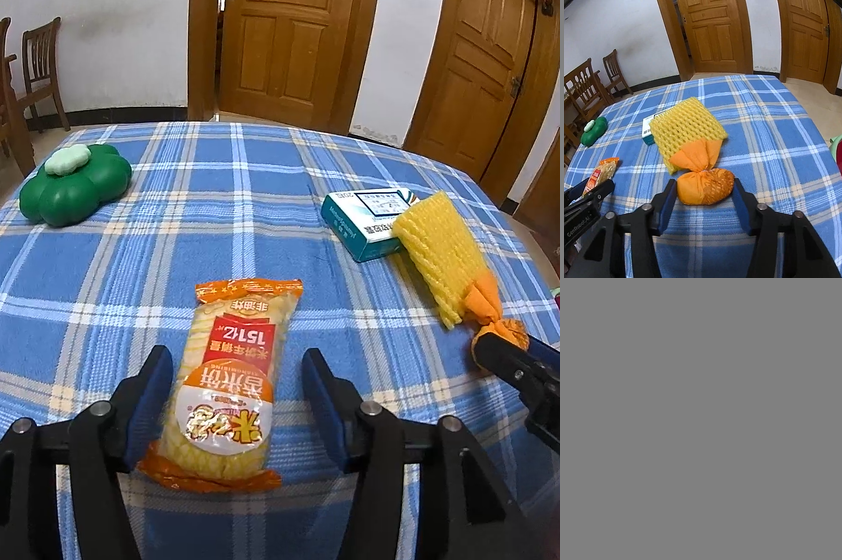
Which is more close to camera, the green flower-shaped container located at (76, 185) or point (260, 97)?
The green flower-shaped container located at (76, 185).

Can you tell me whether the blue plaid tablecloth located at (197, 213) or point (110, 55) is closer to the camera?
The blue plaid tablecloth located at (197, 213).

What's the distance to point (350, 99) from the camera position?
Approximately 138 centimeters.

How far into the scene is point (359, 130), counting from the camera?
Approximately 152 centimeters.

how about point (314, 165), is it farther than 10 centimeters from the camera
Yes.

